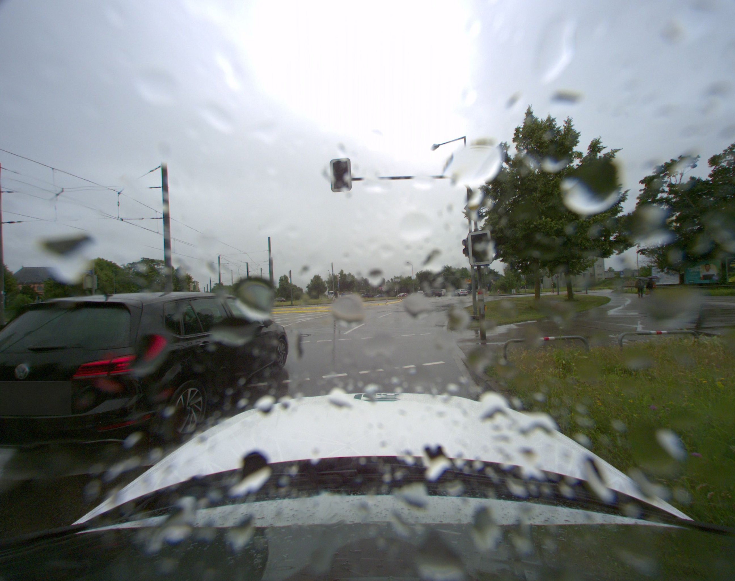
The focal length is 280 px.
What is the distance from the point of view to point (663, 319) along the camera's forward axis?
9.52 metres

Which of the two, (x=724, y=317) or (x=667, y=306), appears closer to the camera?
(x=724, y=317)

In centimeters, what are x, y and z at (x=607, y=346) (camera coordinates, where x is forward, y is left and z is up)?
(517, -442, -107)

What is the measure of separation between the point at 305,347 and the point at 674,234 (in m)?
47.8

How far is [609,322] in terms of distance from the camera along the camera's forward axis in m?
9.52

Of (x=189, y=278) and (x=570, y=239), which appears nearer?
(x=570, y=239)

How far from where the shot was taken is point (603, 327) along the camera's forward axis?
883 centimetres

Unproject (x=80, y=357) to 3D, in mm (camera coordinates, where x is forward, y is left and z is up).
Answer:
(2133, 2263, -524)

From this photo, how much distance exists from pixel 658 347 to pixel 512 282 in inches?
2621

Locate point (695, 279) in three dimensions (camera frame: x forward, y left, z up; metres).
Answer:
(32.98, -38.74, 1.07)

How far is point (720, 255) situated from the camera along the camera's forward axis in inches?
1229

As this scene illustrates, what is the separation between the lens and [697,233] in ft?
112

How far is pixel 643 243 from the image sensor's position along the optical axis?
114ft

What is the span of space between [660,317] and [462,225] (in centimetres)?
857

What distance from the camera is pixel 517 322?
37.9ft

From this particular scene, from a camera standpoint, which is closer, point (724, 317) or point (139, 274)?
point (724, 317)

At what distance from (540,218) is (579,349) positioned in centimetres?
1126

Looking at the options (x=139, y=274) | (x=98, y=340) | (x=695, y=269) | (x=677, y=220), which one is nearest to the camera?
(x=98, y=340)

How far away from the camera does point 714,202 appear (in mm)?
31078

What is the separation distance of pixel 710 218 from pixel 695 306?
29.4 m

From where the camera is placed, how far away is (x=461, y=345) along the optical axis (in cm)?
773

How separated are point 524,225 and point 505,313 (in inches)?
188

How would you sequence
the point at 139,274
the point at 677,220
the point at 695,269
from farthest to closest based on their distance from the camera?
the point at 139,274
the point at 677,220
the point at 695,269
